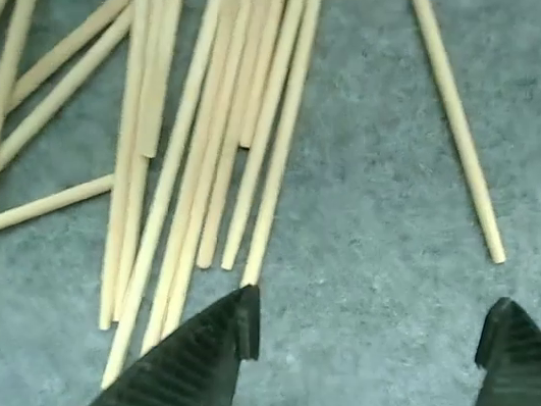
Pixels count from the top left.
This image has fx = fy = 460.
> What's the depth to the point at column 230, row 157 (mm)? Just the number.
198
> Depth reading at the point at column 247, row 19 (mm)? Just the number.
198
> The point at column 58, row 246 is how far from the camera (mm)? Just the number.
207
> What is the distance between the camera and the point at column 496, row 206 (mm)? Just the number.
189
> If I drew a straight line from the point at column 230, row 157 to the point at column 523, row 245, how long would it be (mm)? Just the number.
126
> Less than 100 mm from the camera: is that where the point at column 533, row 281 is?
No
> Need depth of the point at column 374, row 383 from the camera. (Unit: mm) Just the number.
193
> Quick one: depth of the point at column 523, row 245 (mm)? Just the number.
187
